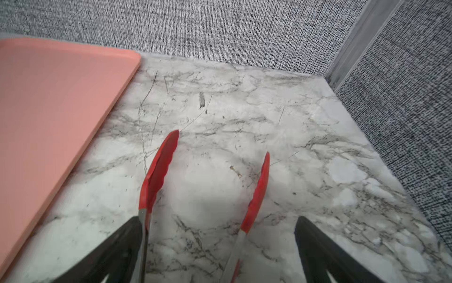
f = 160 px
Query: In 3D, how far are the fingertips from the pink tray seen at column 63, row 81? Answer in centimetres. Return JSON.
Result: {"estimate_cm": 33.6}
